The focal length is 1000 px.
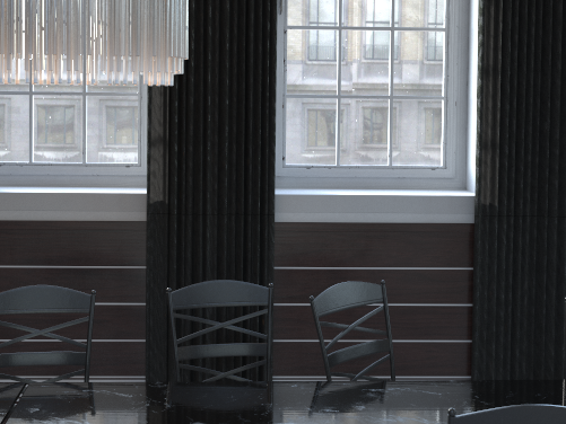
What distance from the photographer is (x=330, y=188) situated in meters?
5.06

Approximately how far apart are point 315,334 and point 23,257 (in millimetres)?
1419

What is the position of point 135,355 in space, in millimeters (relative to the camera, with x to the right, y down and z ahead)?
(-697, 675, 4746)

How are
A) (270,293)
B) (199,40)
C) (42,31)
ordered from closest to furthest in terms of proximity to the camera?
(42,31) < (270,293) < (199,40)

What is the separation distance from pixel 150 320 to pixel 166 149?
0.80m

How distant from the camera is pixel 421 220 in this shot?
15.6 feet

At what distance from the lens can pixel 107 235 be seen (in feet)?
15.3

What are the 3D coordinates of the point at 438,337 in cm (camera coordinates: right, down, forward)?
(74, 60, 483)

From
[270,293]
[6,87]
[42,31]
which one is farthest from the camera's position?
[6,87]

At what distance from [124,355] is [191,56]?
1.44 m

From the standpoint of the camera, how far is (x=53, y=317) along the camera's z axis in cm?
470

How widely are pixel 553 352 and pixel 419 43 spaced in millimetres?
1634

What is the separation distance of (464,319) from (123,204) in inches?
67.2

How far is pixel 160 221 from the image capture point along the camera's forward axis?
4633 mm

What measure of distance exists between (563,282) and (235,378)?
1754mm

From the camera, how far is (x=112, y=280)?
4699mm

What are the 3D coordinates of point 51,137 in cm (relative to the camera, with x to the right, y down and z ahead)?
(-116, -38, 496)

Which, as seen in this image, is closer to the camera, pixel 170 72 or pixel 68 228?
pixel 170 72

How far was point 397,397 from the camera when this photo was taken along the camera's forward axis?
129 inches

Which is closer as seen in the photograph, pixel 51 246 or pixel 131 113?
pixel 51 246

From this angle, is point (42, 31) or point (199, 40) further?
point (199, 40)

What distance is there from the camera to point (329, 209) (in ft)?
15.5

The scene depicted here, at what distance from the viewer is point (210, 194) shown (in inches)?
182
